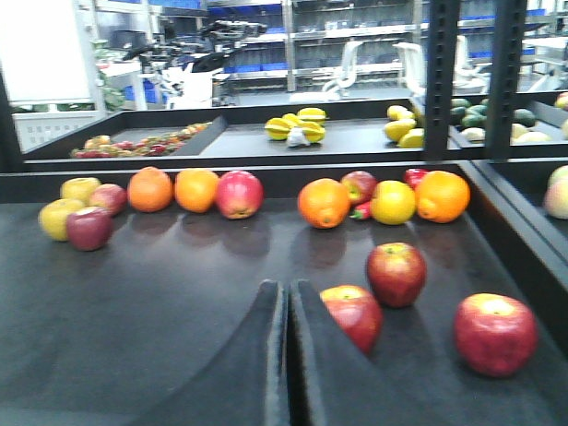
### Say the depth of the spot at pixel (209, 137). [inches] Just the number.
61

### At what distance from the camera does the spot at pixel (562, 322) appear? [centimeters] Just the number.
51

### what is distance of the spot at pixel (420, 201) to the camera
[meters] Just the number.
0.82

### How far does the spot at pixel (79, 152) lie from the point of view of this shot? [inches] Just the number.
55

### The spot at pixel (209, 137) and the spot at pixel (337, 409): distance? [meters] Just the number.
1.53

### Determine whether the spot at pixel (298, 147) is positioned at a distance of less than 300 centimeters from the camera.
yes

